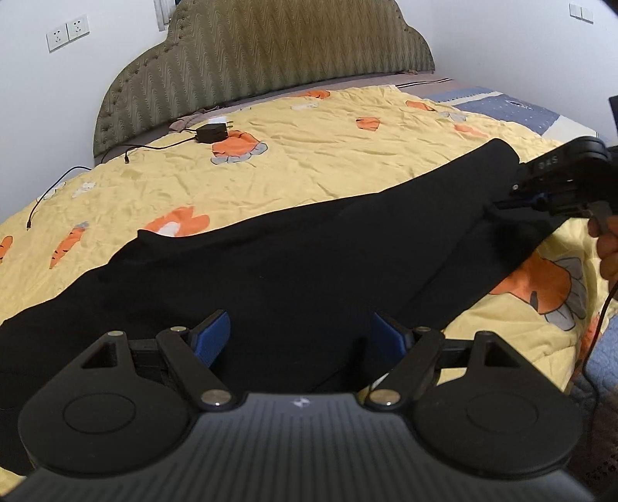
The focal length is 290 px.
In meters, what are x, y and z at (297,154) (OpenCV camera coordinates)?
(-0.006, -0.144, 0.443)

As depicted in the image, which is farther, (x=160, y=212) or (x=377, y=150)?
(x=377, y=150)

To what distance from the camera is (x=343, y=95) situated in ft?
2.541

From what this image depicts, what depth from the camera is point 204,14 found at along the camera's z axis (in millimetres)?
808

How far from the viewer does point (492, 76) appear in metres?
1.367

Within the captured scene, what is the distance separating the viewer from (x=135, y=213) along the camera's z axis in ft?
1.203

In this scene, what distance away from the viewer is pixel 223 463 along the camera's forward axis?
41 mm

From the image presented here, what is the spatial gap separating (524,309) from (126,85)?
1.218 metres

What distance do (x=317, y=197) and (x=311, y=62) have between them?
1178mm

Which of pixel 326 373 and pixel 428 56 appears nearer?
pixel 326 373

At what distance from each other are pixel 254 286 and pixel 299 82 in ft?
4.218

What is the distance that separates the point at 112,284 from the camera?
0.231 m

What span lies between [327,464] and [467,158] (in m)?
0.414

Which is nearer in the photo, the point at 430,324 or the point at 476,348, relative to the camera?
the point at 476,348

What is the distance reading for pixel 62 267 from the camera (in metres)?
0.291

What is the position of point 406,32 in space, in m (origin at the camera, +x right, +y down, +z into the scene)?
(0.676, -1.369, 1.391)

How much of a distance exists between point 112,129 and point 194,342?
111.0 centimetres

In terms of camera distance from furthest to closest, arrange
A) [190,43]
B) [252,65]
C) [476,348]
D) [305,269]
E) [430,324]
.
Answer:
[252,65] > [190,43] > [305,269] > [430,324] > [476,348]

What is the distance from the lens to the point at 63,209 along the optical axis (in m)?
0.433

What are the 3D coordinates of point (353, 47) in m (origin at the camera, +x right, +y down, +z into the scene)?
(0.281, -1.057, 1.258)

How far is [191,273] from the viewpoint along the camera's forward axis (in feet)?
0.757

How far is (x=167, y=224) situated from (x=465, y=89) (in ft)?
4.802

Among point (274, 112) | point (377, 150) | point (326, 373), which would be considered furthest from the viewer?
point (274, 112)
